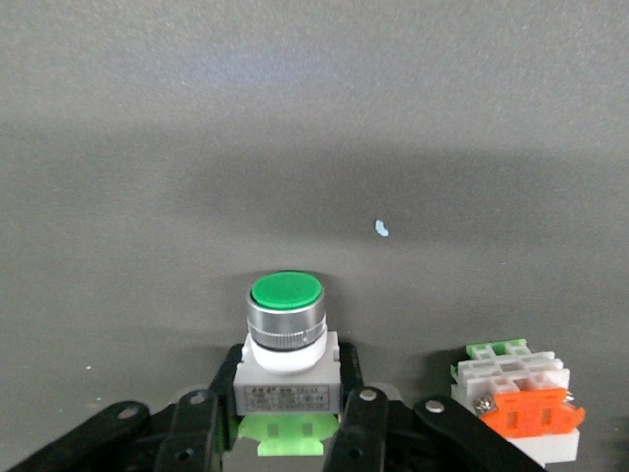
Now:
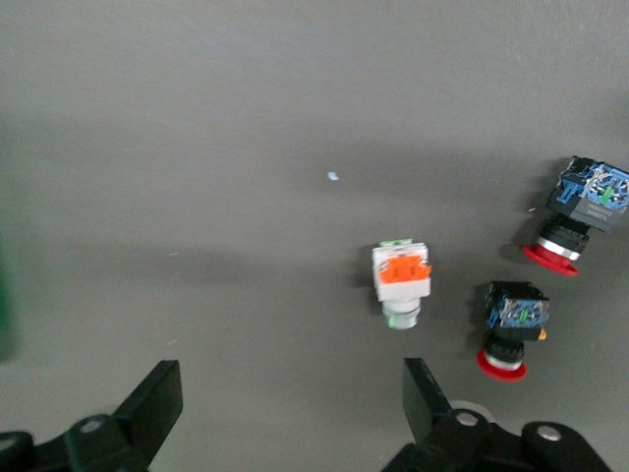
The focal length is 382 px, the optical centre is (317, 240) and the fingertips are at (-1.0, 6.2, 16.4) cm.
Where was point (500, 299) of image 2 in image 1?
out of view
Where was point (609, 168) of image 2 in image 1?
out of view
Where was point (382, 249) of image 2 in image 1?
[477, 364]
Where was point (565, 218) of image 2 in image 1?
out of view
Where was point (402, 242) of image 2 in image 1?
[510, 348]
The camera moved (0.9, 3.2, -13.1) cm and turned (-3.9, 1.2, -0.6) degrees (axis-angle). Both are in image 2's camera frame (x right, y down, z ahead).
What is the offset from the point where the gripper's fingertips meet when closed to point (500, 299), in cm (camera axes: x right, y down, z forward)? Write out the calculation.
In image 1: out of view, so can't triangulate
Estimated depth ≈ 28.9 cm
Right of the camera ≈ 14.0 cm
Down from the camera ≈ 4.5 cm
From the fingertips = (right, down, depth) - fingertips = (14.0, 4.5, 28.9) - (-1.0, 6.2, 16.4) = (15.0, -1.7, 12.5) cm
Between the fingers? no
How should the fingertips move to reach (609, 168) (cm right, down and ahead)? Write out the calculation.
In image 1: out of view, so can't triangulate
Estimated depth ≈ 24.2 cm
Right of the camera ≈ 18.8 cm
Down from the camera ≈ -4.6 cm
From the fingertips = (right, down, depth) - fingertips = (18.8, -4.6, 24.2) - (-1.0, 6.2, 16.4) = (19.8, -10.8, 7.8) cm
Between the fingers? no
